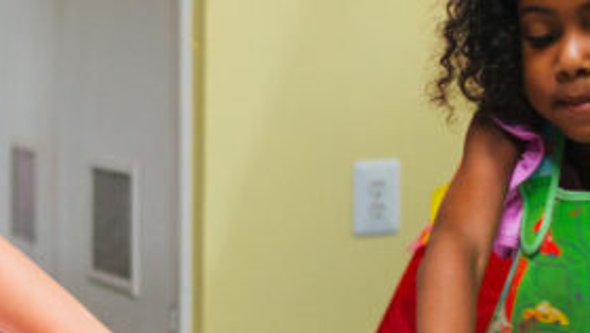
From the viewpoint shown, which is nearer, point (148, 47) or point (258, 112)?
point (258, 112)

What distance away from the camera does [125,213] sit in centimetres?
223

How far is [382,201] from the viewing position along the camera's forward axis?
1.81 m

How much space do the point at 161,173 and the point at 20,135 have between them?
2.82ft

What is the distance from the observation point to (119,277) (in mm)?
2248

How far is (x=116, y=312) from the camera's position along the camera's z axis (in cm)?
222

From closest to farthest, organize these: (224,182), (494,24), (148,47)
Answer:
(494,24), (224,182), (148,47)

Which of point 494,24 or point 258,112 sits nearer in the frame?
point 494,24

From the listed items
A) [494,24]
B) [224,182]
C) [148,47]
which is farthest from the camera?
[148,47]

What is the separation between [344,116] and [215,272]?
295mm

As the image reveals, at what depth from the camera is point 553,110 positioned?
0.75 meters

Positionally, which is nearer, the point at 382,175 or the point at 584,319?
the point at 584,319

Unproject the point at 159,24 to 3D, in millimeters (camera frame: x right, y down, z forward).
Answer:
(-229, -240, 2023)

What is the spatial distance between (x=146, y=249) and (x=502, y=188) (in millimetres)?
1329

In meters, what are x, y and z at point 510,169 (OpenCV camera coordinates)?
(0.15, 0.00, 0.86)

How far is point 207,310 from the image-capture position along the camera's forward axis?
1.74 metres

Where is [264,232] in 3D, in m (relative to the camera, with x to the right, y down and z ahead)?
(-0.04, 0.10, 1.75)

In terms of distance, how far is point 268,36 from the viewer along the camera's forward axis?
5.65 feet

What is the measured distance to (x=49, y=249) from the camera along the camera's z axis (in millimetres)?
2654

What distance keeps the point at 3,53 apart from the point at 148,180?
91 centimetres

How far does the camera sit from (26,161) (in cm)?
278

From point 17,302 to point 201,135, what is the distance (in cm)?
94

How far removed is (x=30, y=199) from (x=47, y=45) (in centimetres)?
38
